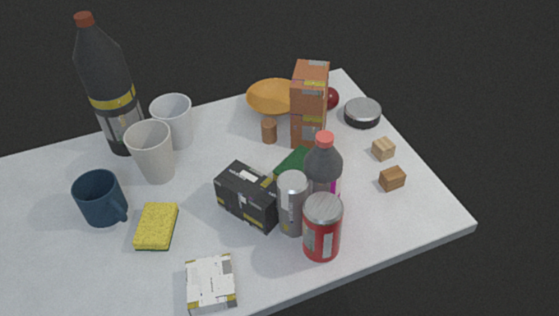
the mug at x=103, y=206 to the box at x=248, y=196 straight line ... 0.26 metres
the cylinder at x=269, y=130 observed depth ... 0.95 metres
the mug at x=103, y=206 depth value ... 0.80 metres
the cube at x=383, y=148 camera range ... 0.90 metres
